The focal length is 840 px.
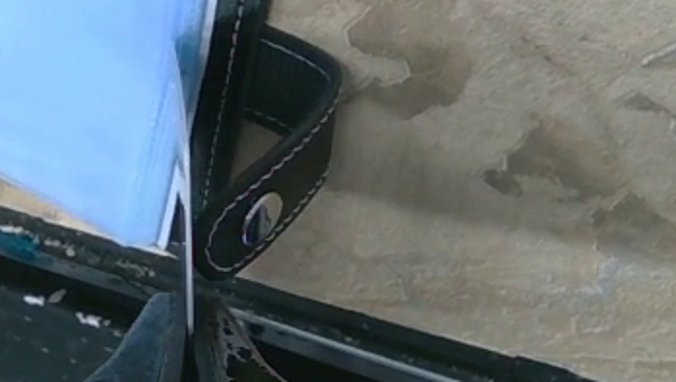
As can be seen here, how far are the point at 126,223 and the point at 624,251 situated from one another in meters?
0.10

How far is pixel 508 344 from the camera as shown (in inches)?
6.99

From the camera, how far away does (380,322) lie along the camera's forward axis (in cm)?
18.9

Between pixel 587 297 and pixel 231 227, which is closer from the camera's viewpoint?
pixel 231 227

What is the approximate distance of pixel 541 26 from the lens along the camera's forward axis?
0.14m

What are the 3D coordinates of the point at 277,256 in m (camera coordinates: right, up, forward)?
(-0.014, -0.015, 0.188)

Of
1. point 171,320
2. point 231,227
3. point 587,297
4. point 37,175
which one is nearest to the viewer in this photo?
point 171,320

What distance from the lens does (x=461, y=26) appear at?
0.14 meters

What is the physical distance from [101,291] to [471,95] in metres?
0.12

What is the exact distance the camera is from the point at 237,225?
14.6cm

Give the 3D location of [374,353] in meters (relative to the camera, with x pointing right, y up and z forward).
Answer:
(0.008, -0.037, 0.194)

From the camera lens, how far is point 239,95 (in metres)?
0.16

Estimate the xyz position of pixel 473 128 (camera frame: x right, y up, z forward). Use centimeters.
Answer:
(2.3, 1.1, 15.3)

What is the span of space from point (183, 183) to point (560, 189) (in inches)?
2.72

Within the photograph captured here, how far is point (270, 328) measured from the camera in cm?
20.1

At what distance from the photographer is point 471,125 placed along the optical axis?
153 millimetres

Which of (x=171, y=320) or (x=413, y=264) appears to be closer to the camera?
(x=171, y=320)

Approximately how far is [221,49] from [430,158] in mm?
43

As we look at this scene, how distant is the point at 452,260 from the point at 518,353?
25mm

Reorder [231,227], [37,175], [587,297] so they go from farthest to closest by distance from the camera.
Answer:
[37,175], [587,297], [231,227]

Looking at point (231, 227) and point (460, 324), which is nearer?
point (231, 227)

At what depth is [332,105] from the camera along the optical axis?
0.15 metres
